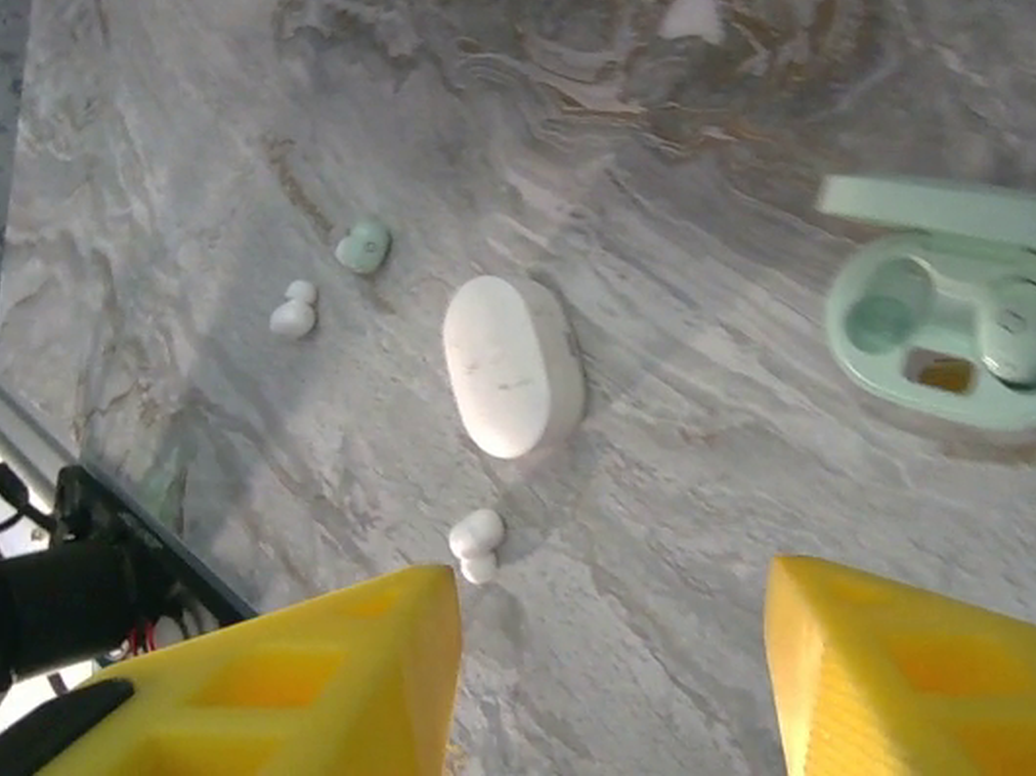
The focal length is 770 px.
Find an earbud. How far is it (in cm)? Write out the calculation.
Location: (1021, 311)
Edges: (1017, 278), (1017, 386)
Apparent size = 386 - 278 = 108 px
Physical size ≈ 2.3 cm
Distance from the camera = focal length · physical size / apparent size = 770 · 2.3 / 108 = 16.4 cm
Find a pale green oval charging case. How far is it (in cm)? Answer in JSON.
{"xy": [907, 298], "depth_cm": 18.0}
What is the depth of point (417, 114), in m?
0.30
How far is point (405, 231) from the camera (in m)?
0.30
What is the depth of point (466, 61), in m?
0.29
